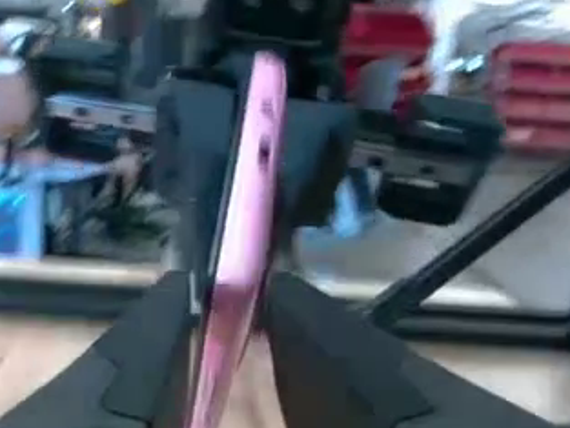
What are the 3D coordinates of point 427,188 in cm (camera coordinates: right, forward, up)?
(5.9, 26.6, 1.1)

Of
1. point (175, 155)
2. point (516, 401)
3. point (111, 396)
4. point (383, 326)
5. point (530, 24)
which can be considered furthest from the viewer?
point (530, 24)

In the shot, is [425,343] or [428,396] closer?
[428,396]

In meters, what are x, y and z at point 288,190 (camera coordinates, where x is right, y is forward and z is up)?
(0.000, 0.230, 0.009)

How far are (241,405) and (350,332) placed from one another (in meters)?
0.436

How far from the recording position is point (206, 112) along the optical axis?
8.97 inches

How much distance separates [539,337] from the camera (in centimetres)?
66.7

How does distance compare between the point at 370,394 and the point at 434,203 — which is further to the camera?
the point at 434,203

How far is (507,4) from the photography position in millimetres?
4661

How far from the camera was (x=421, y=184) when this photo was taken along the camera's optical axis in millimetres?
266

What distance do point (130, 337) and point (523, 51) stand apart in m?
5.178

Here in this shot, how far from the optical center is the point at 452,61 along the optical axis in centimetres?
468.1

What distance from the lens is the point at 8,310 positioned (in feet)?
1.945

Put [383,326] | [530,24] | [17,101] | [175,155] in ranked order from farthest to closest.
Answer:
[530,24]
[17,101]
[383,326]
[175,155]

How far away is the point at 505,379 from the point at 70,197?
203.9cm

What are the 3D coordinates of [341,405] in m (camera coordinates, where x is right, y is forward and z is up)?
(0.006, 0.073, -0.023)

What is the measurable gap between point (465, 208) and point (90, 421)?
9.19 inches

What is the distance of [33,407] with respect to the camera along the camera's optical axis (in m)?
0.057

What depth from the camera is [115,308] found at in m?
0.614

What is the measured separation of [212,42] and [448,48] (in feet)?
15.426

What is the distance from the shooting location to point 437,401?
0.214 feet

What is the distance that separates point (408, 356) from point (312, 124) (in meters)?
0.163

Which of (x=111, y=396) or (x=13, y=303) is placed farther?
(x=13, y=303)
